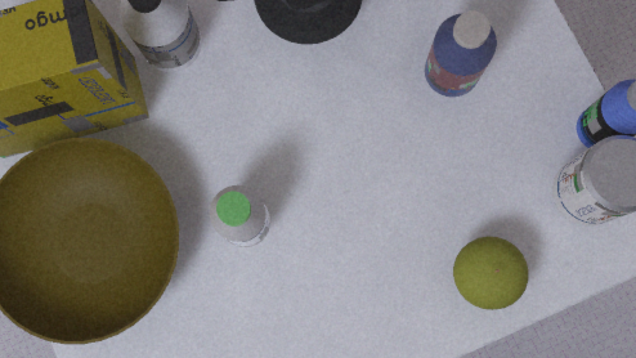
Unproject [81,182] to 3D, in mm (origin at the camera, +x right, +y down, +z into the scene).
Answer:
(-240, 4, 921)

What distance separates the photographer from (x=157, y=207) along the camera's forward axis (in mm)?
905

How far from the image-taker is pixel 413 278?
2.990 ft

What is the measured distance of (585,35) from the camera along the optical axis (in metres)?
1.806

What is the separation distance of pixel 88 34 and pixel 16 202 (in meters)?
0.247

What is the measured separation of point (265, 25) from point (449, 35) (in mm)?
210

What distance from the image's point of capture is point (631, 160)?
0.802 meters

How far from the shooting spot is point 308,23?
3.005ft

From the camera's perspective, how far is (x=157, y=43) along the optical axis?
84.7cm

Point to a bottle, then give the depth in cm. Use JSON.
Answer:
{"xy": [460, 53], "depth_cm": 82.6}

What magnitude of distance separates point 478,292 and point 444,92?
7.96 inches

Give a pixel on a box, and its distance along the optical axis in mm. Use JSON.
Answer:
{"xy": [26, 75], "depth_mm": 732}

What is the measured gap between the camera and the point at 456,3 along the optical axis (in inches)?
37.51

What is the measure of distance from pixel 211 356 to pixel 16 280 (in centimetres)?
20.7

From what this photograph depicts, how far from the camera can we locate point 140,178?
904 millimetres

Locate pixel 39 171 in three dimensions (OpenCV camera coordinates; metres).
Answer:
(-0.279, -0.007, 0.904)
